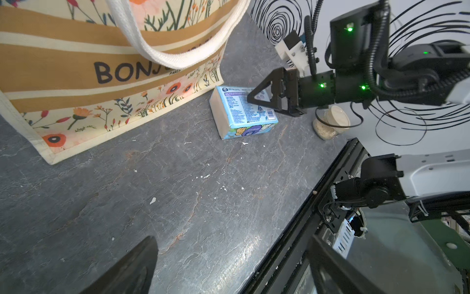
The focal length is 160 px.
Where do I need to move, side to side and up and down, to be pointing at the canvas bag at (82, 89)? I need it in centimeters. Use signs: + is right and up.
[-16.4, +6.2]
Euclidean distance, fingertips → the light blue pack? I need it in centimeters.
26.6
How much reach is still needed along the approach axis to get level with the canvas bag? I need it in centimeters.
12.4
